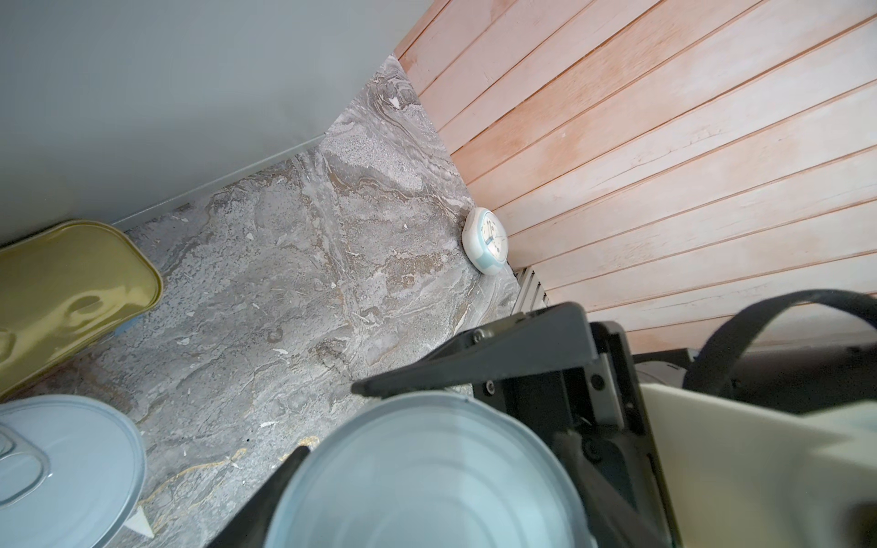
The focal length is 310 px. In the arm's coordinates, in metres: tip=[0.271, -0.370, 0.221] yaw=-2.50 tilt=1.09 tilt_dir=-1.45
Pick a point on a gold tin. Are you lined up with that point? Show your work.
Gold tin: at (71, 289)
Going straight down, the gripper lands at: (426, 460)
Gap right in the image: about -0.105 m
Gap up in the image: about 0.071 m
Image right, in the arm's axes = (cos(yaw), sin(yaw)) = (cos(-2.50), sin(-2.50)) = (-0.801, -0.598)
Image up, in the arm's axes = (-sin(yaw), cos(yaw)) = (0.598, -0.801)
Move = gap right * image right + gap up * image up = -0.105 * (-0.801, -0.598) + 0.071 * (0.598, -0.801) = (0.127, 0.006) m
Goal = tip + move = (0.271, -0.370) + (0.127, 0.006) = (0.398, -0.364) m
Distance to move = sqrt(0.127^2 + 0.006^2) = 0.127 m
Lined up (within 0.02 m)? 0.127 >= 0.02, so no
